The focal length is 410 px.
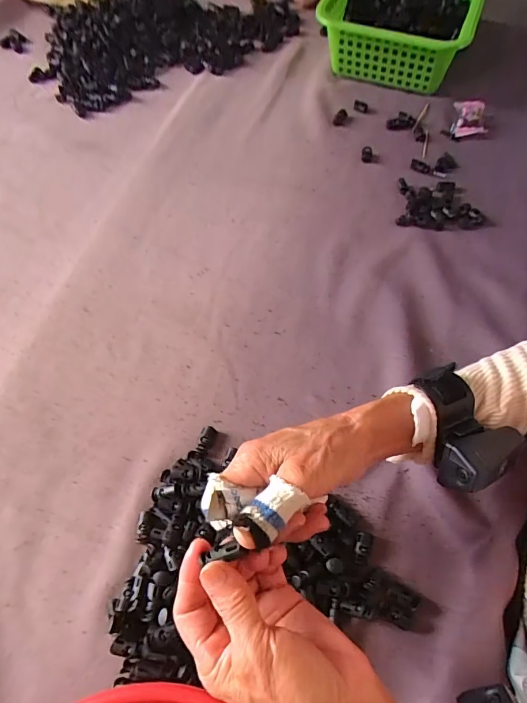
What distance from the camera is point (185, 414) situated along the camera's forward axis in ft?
1.358

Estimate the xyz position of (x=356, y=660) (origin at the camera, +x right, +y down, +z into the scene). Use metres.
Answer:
(0.051, 0.171, 0.200)

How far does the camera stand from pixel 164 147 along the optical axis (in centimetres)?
63.8

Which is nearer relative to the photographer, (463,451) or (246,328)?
(463,451)

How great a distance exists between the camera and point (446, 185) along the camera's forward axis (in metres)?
0.565

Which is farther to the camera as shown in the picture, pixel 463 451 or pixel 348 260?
pixel 348 260

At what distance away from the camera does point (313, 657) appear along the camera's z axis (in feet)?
0.625

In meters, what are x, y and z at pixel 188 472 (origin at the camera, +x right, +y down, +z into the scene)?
(-0.066, 0.110, 0.363)

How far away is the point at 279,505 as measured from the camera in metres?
0.226

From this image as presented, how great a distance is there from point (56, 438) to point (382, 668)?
355 mm

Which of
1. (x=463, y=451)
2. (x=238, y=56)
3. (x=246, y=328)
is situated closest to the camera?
(x=463, y=451)

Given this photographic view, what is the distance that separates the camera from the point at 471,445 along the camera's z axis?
262mm

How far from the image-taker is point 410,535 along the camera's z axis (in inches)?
13.10

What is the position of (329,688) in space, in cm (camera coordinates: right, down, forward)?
(3.3, 16.8, 18.0)

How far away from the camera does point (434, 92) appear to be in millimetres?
682

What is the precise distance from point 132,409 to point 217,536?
0.708 ft

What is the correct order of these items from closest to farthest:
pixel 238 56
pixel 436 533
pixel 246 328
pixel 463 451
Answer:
pixel 463 451
pixel 436 533
pixel 246 328
pixel 238 56

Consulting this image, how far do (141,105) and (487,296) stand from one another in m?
0.569

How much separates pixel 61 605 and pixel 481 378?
38.5 centimetres

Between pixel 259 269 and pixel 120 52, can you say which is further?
pixel 120 52

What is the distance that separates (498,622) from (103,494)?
13.36 inches

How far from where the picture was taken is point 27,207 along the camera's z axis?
1.950 ft

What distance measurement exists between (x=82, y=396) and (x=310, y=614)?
0.313 m
